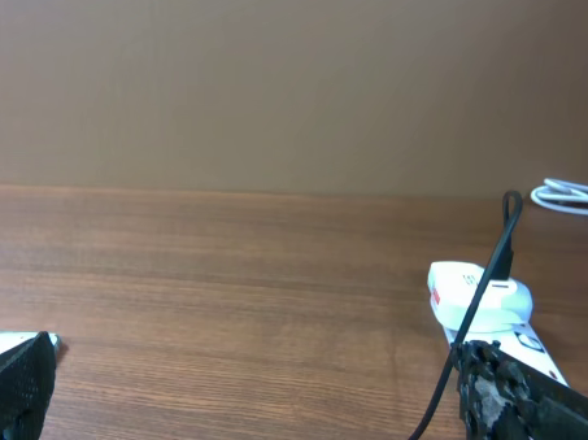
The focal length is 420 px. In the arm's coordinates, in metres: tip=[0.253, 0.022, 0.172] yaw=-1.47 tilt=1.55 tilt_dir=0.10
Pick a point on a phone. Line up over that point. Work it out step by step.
Phone: at (0, 340)
Where the gripper would land: below the picture
Error right in the picture ≈ -0.221 m
Error up in the picture ≈ 0.198 m
Picture right, in the arm's axes = (cos(yaw), sin(yaw)) = (cos(-1.47), sin(-1.47)) = (0.101, -0.995)
Picture up, in the arm's axes = (-sin(yaw), cos(yaw)) = (0.995, 0.101)
Move = error right × picture right + error up × picture up = -0.221 × (0.101, -0.995) + 0.198 × (0.995, 0.101) = (0.175, 0.240) m
Goal = tip + move = (0.253, 0.022) + (0.175, 0.240) = (0.428, 0.262) m
Length of the move = √(0.175² + 0.240²) = 0.297 m
Already lined up (within 0.02 m)? 0.297 ≥ 0.02, so no
